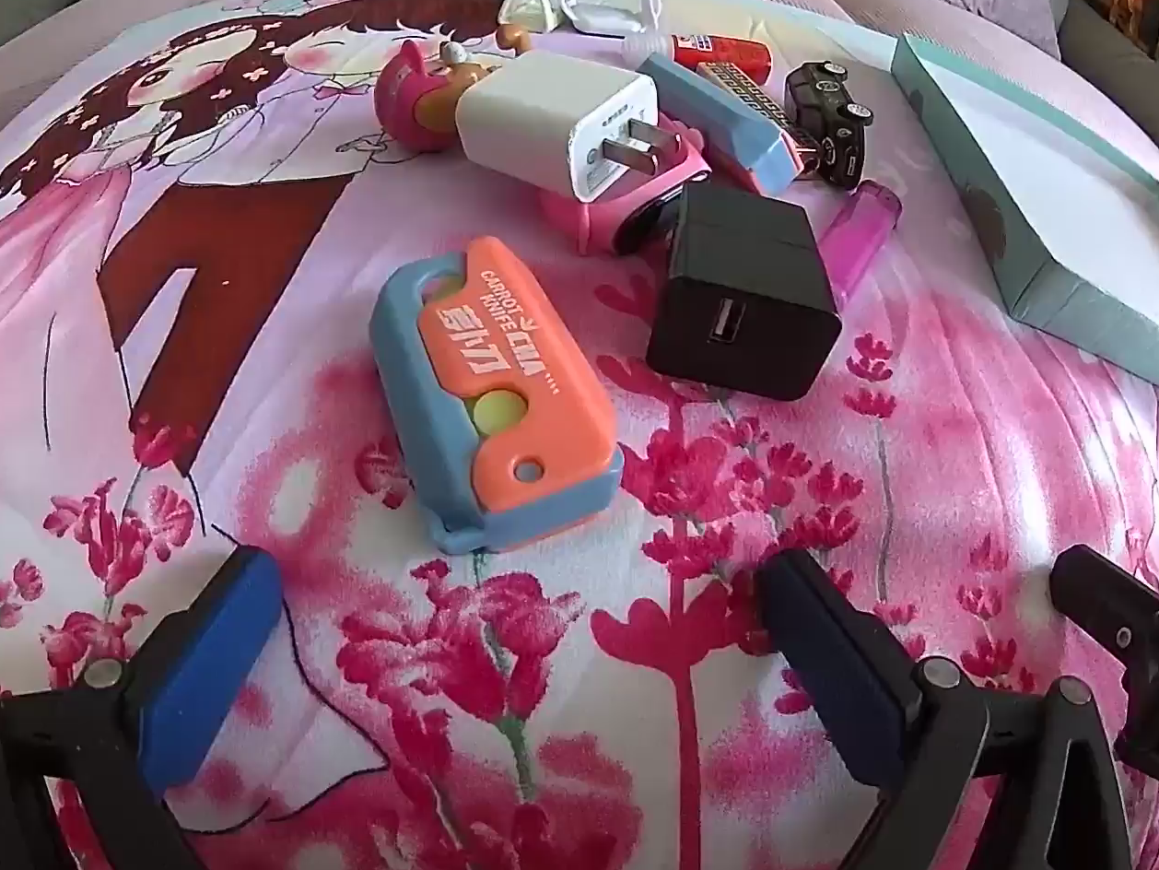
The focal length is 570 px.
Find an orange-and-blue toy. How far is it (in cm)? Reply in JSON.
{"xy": [502, 412], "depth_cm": 10.5}
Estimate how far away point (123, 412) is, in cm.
12.5
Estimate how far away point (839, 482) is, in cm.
11.4
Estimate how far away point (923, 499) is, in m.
0.109
